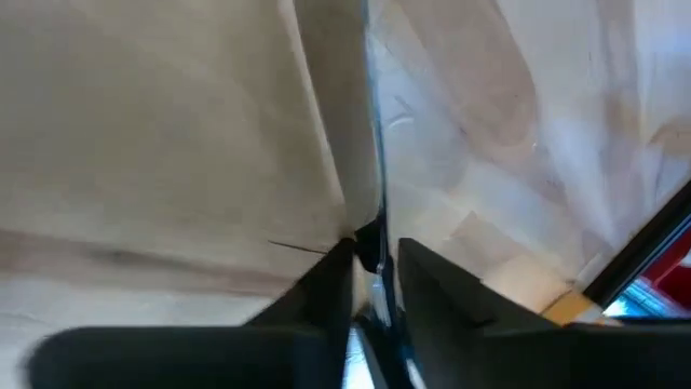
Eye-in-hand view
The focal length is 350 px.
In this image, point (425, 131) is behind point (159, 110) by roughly 4.5 centimeters.
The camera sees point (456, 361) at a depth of 6.2 centimeters.
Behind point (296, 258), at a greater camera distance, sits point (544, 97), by 3.1 centimeters.
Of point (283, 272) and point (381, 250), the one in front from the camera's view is point (283, 272).
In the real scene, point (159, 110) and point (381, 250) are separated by 7.9 centimeters, point to point.
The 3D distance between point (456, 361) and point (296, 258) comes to 4.4 centimeters.
